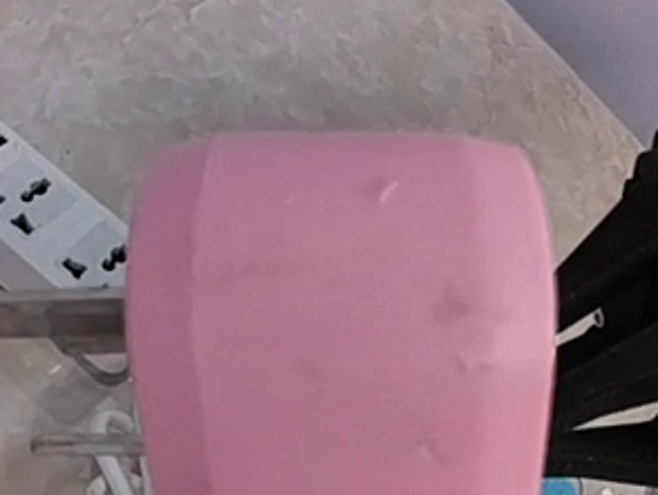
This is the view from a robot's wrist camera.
| farther target (the surface at x=72, y=5, the white power strip at x=3, y=187) | The surface at x=72, y=5 |
| distance from camera to the surface at x=603, y=469 | 0.18 meters |
| the surface at x=399, y=83 distance from viewpoint | 0.56 meters |
| the surface at x=52, y=39 depth from viewpoint | 0.43 meters |
| far object the surface at x=182, y=21 vs the surface at x=66, y=200 | The surface at x=182, y=21 |
| the surface at x=110, y=72 depth | 0.44 meters |
